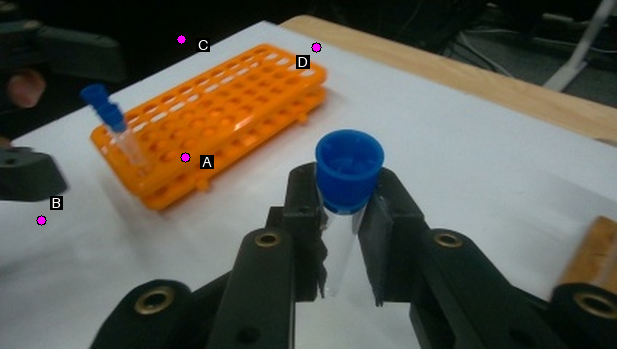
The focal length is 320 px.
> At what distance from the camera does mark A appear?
11.4 in.
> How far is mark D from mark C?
Close to 22.9 in.
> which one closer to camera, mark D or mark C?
The closer one is mark D.
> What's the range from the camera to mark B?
12.6 in, roughly.
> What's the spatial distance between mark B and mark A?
6.9 in or so.
